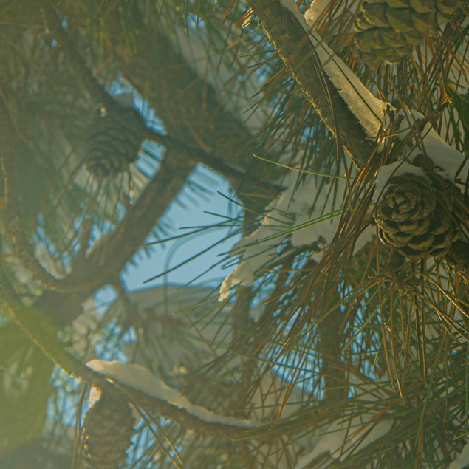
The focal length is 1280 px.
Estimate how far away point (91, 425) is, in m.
1.023
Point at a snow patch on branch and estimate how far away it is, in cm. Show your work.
Position in the image: (159, 390)
Edge pixels: (91, 359), (248, 428)
Apparent size = √((248 - 91)² + (428 - 359)²) = 171 px
True size ≈ 13.5 cm
Depth = focal length · true size / apparent size = 1280 · 13.5 / 171 = 101.1 cm
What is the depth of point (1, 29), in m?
1.328
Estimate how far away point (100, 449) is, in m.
1.023
